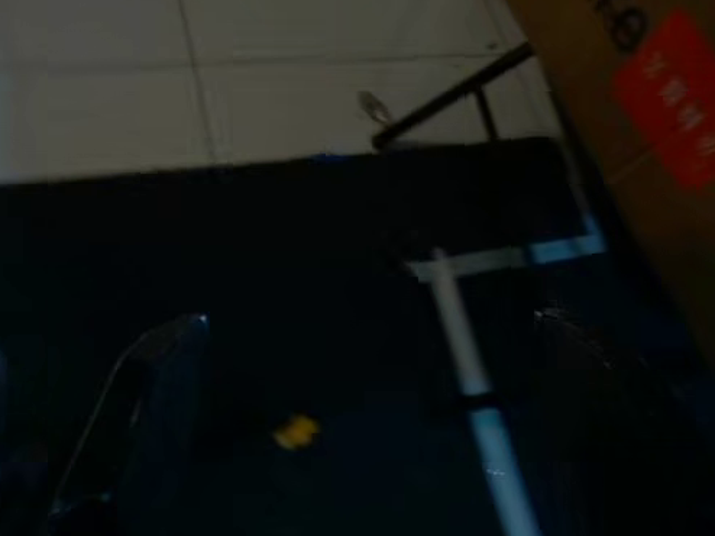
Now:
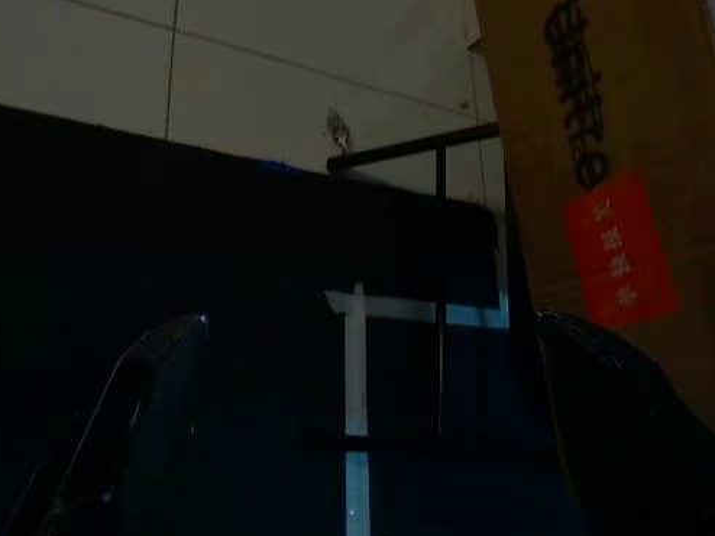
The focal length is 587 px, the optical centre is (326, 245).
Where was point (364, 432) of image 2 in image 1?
[486, 389]
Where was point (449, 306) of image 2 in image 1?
[536, 245]
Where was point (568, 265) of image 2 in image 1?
[635, 138]
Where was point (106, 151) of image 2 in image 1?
[162, 192]
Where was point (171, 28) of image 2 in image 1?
[191, 64]
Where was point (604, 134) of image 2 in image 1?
out of view
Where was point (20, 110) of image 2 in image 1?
[77, 178]
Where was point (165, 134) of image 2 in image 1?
[214, 159]
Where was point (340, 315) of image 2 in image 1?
[427, 283]
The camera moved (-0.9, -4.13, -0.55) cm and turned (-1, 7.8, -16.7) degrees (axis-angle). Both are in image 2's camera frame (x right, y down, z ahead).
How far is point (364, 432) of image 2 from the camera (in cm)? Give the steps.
Same point in image 1: (486, 389)
Lens distortion: small
Without the rotation = (486, 389) rotated by (1, -7.8, 16.7) degrees = (358, 403)
Disparity in y = 403 - 432 = -29 px
Pixels from centre = 403 - 245 = 158 px
Depth = (focal length · move down - pixels from centre · move ahead) / disparity = (587 · (-4.13) - 158 · (-0.55)) / (-29) = (-2424.31 - (-86.9)) / (-29) = -2337.41 / (-29) = 80.6 cm
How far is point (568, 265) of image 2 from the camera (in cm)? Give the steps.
Same point in image 1: (635, 138)
Lens distortion: small
Without the rotation = (635, 138) rotated by (1, -7.8, 16.7) degrees = (558, 211)
Disparity in y = 211 - 265 = -54 px
Pixels from centre = 211 - 245 = -34 px
Depth = (focal length · move down - pixels from centre · move ahead) / disparity = (587 · (-4.13) - (-34) · (-0.55)) / (-54) = (-2424.31 - 18.7) / (-54) = -2443.01 / (-54) = 45.2 cm
